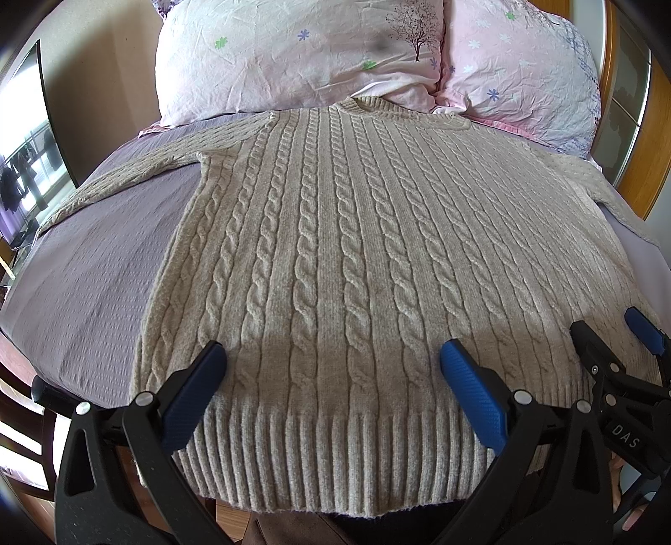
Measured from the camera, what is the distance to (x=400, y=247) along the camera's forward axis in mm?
157

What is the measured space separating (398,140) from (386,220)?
0.16 metres

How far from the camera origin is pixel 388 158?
23.5 centimetres

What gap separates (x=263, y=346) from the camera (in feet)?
0.38

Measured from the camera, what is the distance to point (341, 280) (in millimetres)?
140

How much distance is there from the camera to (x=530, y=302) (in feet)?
0.42

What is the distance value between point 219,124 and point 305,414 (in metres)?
0.43

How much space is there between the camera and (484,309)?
0.416 ft

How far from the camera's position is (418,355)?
11.3 centimetres

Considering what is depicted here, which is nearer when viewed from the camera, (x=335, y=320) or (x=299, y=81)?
(x=335, y=320)

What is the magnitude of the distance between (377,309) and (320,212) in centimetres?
8.5

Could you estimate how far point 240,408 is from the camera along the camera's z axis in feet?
0.32

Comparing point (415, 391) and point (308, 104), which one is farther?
point (308, 104)

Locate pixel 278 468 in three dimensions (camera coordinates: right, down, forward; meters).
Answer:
(-0.022, 0.078, 0.081)

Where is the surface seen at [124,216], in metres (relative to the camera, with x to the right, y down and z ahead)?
(-0.218, -0.061, 0.198)

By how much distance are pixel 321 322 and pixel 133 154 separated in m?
0.46

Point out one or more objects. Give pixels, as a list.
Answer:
- bed (96, 268)

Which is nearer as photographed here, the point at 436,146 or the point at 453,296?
the point at 453,296
